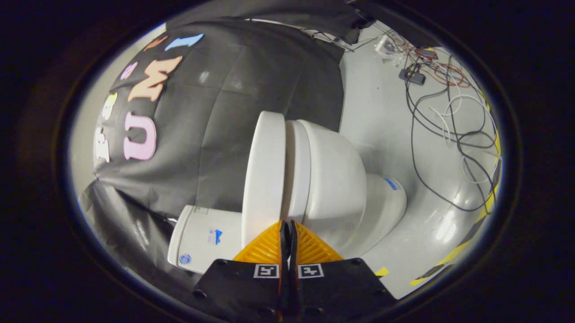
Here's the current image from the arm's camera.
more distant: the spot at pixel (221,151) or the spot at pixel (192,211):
spot at pixel (221,151)
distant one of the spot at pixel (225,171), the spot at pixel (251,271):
spot at pixel (225,171)
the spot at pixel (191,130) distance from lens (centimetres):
56
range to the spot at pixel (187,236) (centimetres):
33
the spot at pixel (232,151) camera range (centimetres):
65
